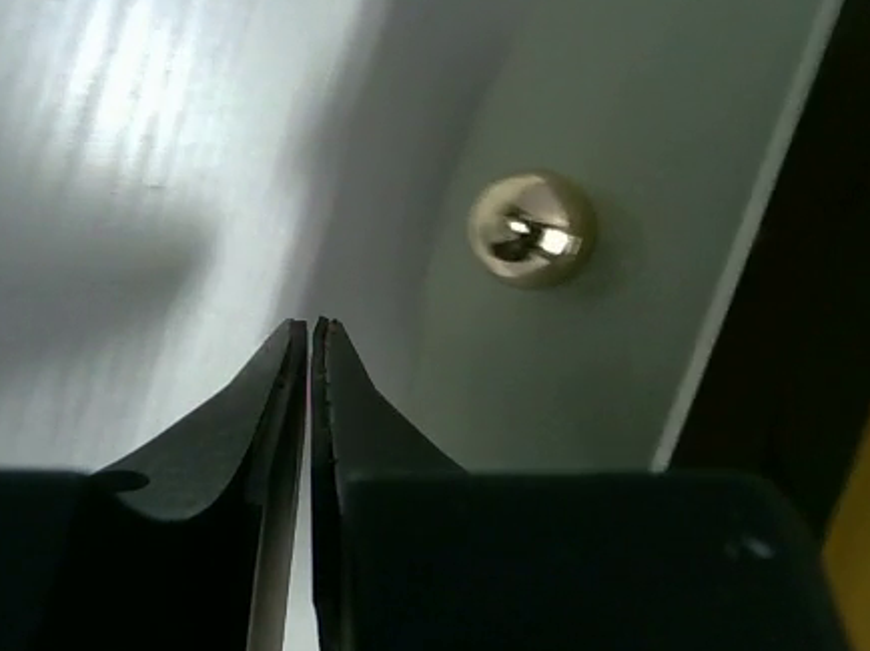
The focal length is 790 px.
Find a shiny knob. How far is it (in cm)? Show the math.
Position in the image: (532, 223)
Opposite edges: (468, 230), (594, 230)
Size in pixels = 594 - 468 = 126 px
True size ≈ 2.2 cm
Distance from the camera = focal length · true size / size in pixels = 790 · 2.2 / 126 = 13.8 cm
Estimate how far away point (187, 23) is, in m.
0.166
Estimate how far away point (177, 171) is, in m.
0.173
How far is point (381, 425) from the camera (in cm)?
9.3
